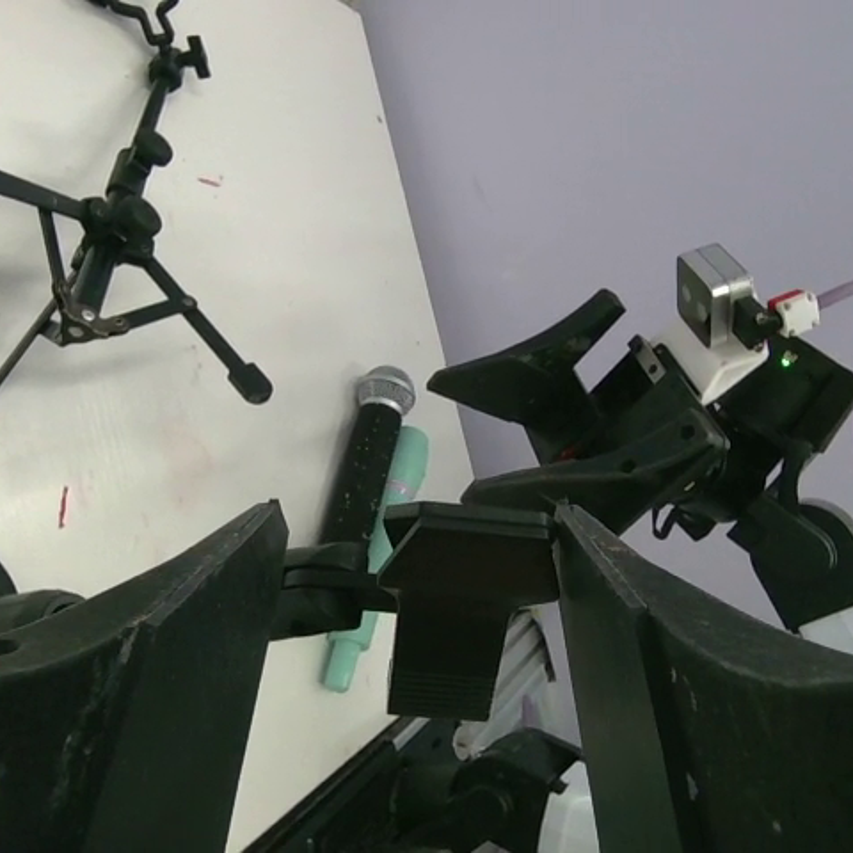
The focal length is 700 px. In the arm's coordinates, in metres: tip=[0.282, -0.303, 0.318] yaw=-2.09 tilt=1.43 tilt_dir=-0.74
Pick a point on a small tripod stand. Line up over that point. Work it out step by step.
Small tripod stand: pixel (119, 223)
Going straight down, the gripper lands at: (293, 547)
Offset right in the picture ≈ 0.022 m, after correcting for the viewing angle (in raw pixels, the point is left of the landing spot)
Offset up in the picture ≈ 0.199 m
Picture right, in the arm's axes = (cos(yaw), sin(yaw)) = (cos(-2.09), sin(-2.09)) = (-0.496, -0.868)
Picture up, in the arm's axes = (-sin(yaw), cos(yaw)) = (0.868, -0.496)
Move = offset right × picture right + offset up × picture up = 0.022 × (-0.496, -0.868) + 0.199 × (0.868, -0.496) = (0.162, -0.118) m
New position = tip + move = (0.282, -0.303) + (0.162, -0.118) = (0.444, -0.421) m
Distance to move = √(0.162² + (-0.118)²) = 0.200 m
Lined up before the move (within 0.02 m)? 0.200 ≥ 0.02, so no
